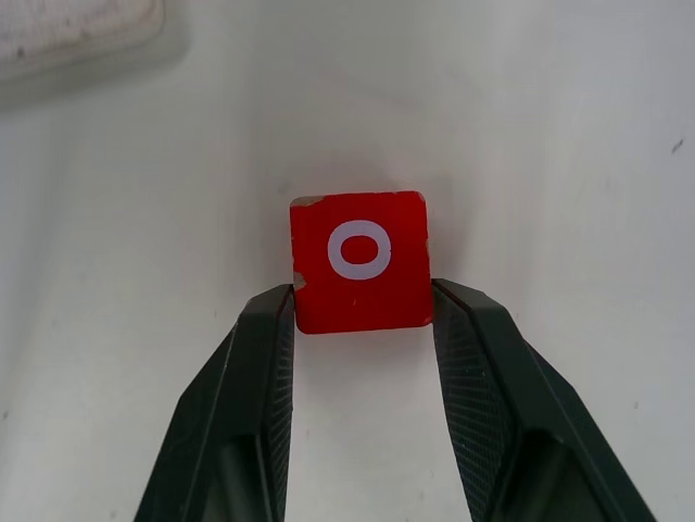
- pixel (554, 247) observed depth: 11.2 centimetres.
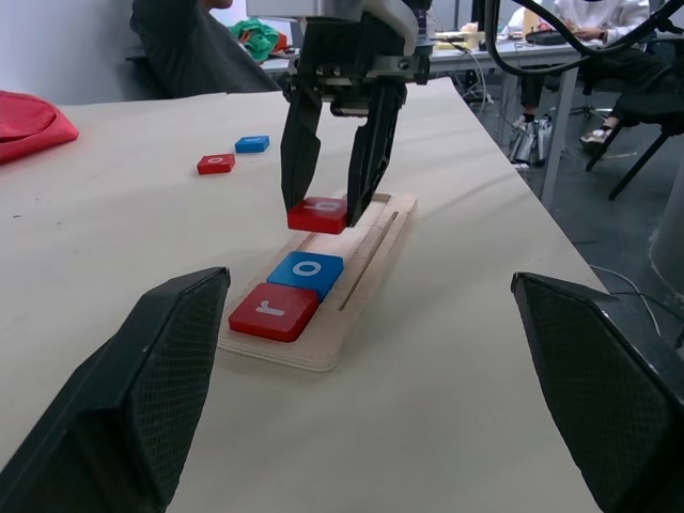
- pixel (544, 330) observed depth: 9.0 centimetres.
